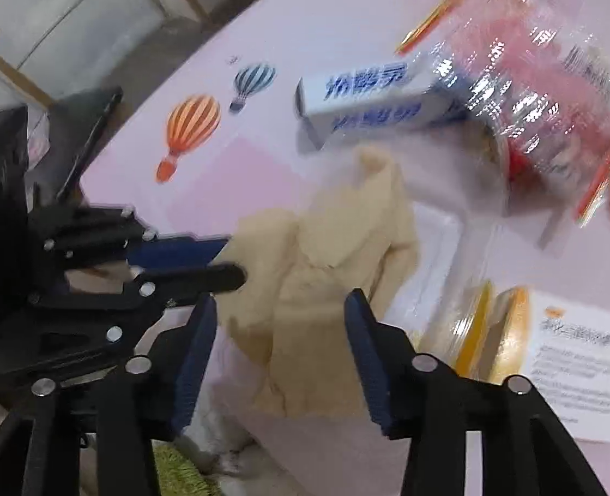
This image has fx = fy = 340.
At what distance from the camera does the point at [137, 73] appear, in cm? 123.3 cm.
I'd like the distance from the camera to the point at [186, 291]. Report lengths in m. 0.152 m.
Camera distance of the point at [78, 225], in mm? 160 mm.
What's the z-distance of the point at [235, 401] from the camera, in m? 0.209 m.
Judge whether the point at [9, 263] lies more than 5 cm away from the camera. Yep.
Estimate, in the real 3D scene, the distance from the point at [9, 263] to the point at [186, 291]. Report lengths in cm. 8.8 cm.
